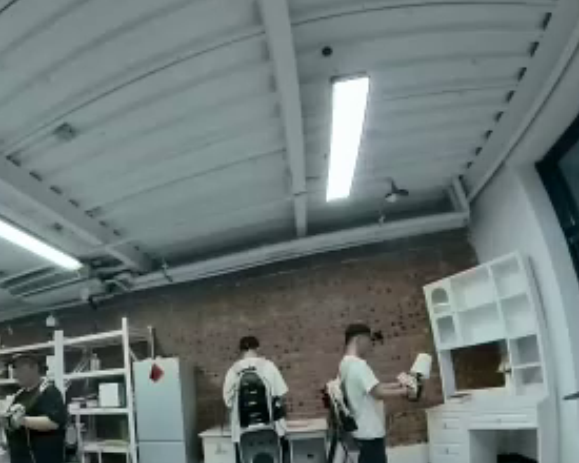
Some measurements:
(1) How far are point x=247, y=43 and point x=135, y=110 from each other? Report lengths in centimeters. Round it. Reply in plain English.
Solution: Close to 78 centimeters.
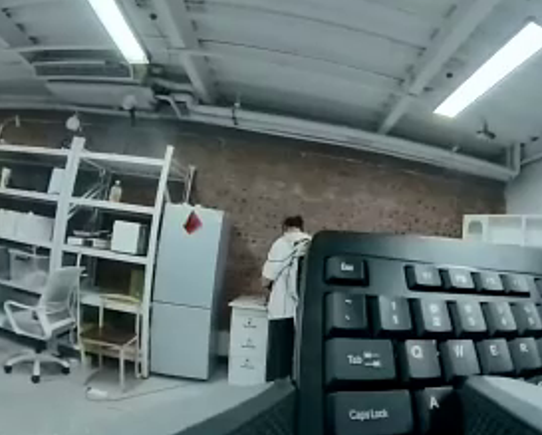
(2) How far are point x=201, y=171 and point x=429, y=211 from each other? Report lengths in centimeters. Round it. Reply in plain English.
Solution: Close to 261 centimeters.
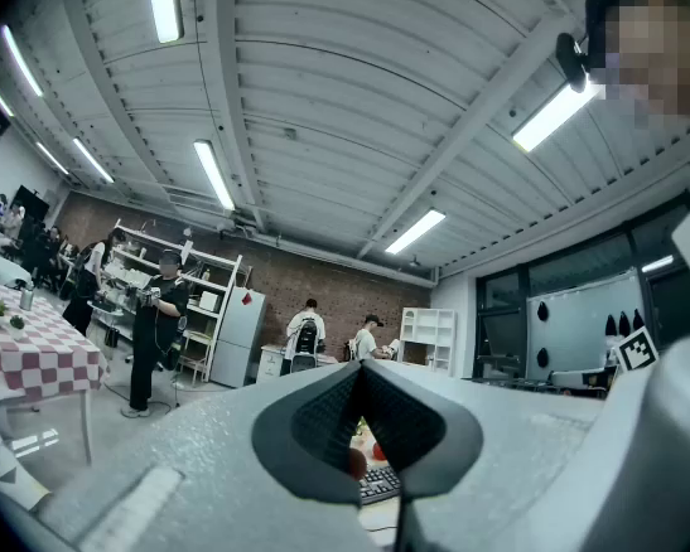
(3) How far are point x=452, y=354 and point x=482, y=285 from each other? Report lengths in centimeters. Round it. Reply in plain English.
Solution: Close to 141 centimeters.
